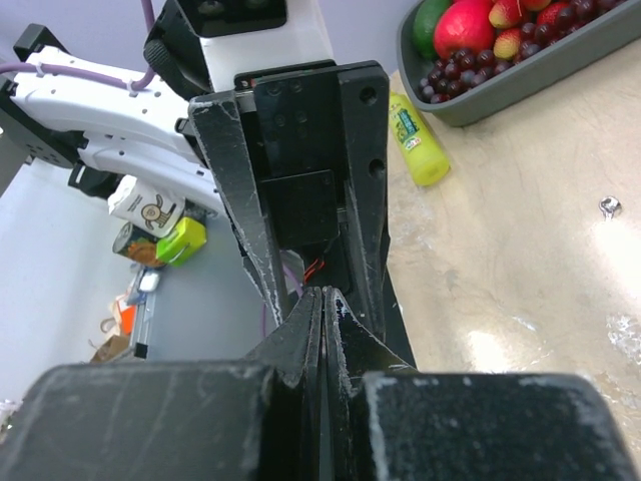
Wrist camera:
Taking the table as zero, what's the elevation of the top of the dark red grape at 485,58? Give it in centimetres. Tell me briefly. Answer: Its top is 5.3 cm up.
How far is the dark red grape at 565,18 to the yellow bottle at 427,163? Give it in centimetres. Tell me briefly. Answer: approx 21.0 cm
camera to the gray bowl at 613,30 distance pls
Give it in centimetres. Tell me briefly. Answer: The camera is 39.3 cm from the gray bowl at 613,30.
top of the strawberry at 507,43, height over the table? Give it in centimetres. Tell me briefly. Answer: Its top is 3.7 cm up.
